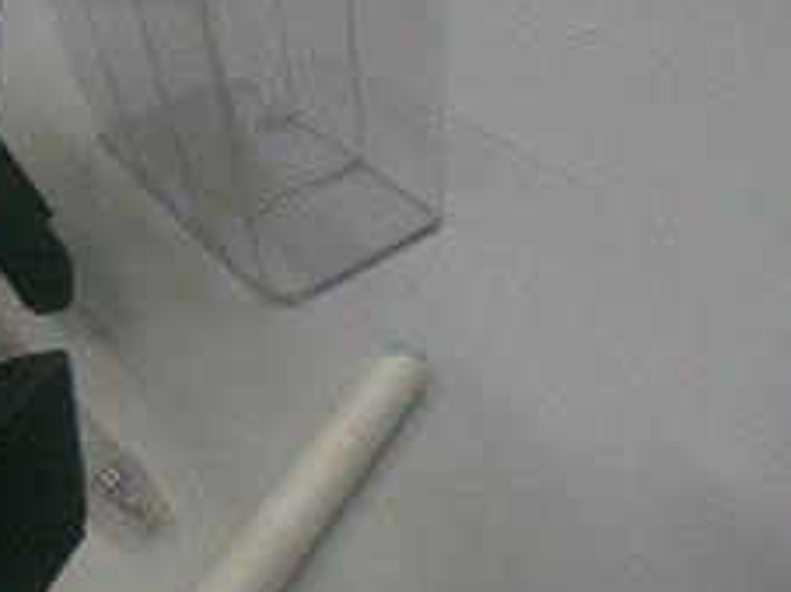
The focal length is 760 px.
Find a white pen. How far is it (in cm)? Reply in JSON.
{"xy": [260, 541], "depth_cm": 13.9}
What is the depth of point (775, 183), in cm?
22.8
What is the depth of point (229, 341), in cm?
19.3
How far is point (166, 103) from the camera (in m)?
0.190
